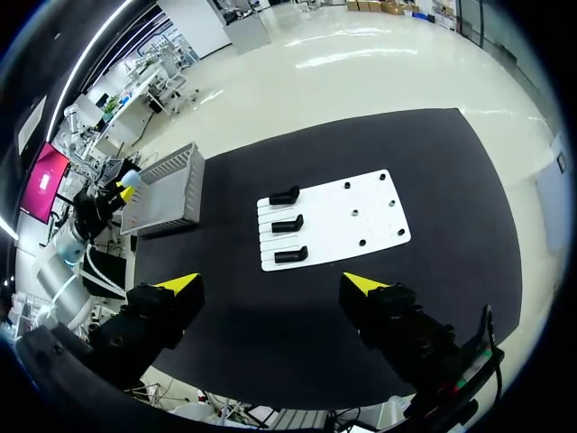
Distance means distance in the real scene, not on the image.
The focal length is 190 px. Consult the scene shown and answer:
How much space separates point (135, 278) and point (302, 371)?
579 mm

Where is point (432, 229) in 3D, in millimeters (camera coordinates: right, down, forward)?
(306, 37, 286)

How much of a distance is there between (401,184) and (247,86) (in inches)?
97.81

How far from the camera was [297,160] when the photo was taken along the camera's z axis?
0.443 meters

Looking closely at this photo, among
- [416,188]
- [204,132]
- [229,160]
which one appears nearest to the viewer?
[416,188]

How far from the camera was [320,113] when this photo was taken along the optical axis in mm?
1517

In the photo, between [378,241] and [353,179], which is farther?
[353,179]

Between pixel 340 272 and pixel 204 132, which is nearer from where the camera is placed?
pixel 340 272

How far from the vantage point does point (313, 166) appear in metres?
0.423

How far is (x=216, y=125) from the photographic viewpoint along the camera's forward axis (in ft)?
6.422

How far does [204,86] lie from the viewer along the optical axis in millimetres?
2652

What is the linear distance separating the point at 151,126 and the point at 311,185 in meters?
3.841

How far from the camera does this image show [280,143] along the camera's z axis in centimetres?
48.0

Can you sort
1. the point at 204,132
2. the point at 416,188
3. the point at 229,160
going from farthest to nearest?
the point at 204,132 → the point at 229,160 → the point at 416,188

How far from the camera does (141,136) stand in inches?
113.44

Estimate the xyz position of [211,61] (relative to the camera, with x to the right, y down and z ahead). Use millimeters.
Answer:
(-1550, -3477, 3235)

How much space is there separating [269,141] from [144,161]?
9.209 feet

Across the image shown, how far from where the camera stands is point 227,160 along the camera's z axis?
522 millimetres

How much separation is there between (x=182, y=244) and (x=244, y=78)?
2.723 metres

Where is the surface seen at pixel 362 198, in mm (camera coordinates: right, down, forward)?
(168, -24, 352)

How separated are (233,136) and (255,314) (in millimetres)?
1766

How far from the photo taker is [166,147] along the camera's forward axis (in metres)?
2.223

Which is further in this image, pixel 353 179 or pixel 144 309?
pixel 353 179
